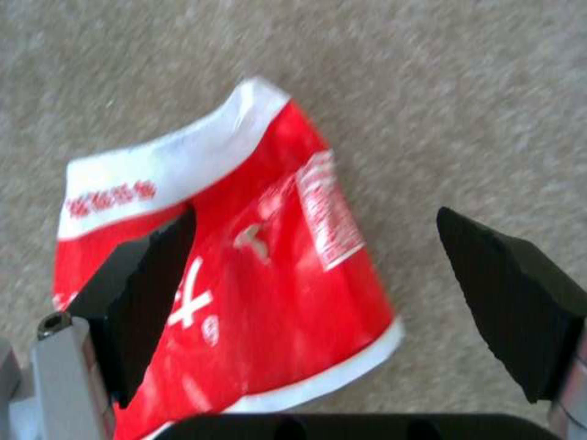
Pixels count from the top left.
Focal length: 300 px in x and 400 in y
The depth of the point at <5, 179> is 24.7 centimetres.
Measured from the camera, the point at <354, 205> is 22.7 centimetres away.
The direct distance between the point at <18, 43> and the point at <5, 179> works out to 8.8 centimetres.
